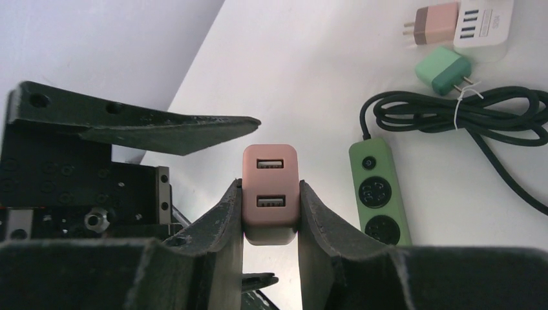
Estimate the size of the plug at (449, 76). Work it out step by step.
Real size: about 5.7 cm
Edge pixels: (430, 54), (462, 91)
Size in pixels = sqrt((462 - 430)^2 + (91 - 54)^2) = 49 px
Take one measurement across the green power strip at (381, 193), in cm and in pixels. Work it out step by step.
Real size: about 4.8 cm
Edge pixels: (356, 199), (399, 189)
Size in pixels = sqrt((399 - 356)^2 + (199 - 189)^2) = 44 px
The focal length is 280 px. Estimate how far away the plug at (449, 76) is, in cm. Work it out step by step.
Distance from the camera = focal length * real size / size in pixels = 280 * 5.7 / 49 = 32.6 cm
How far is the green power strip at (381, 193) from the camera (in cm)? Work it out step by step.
Distance from the camera = focal length * real size / size in pixels = 280 * 4.8 / 44 = 30.5 cm
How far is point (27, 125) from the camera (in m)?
0.139
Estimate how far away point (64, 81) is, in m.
0.569
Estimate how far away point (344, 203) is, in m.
0.362
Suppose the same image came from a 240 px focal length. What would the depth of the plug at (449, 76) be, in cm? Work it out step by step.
Distance from the camera = focal length * real size / size in pixels = 240 * 5.7 / 49 = 27.9 cm
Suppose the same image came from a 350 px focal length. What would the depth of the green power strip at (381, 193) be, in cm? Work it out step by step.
Distance from the camera = focal length * real size / size in pixels = 350 * 4.8 / 44 = 38.2 cm
